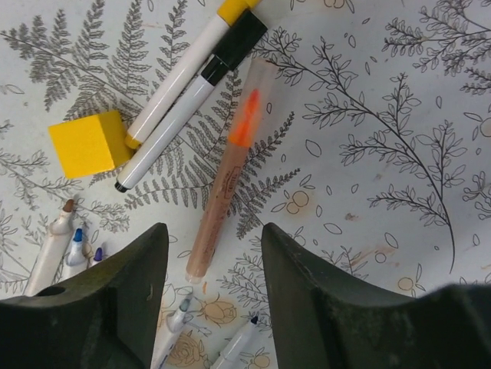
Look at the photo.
Input: How far do I need to slide sideways to line up with the orange pen near column 225, row 181? Roughly is fine.
Output: To be in line with the orange pen near column 225, row 181, the fingertips should slide 6 millimeters to the right.
Input: Is the orange pen near column 225, row 181 still farther away than 10 millimeters along the line the tool tip is pointing? Reply YES or NO.
Output: YES
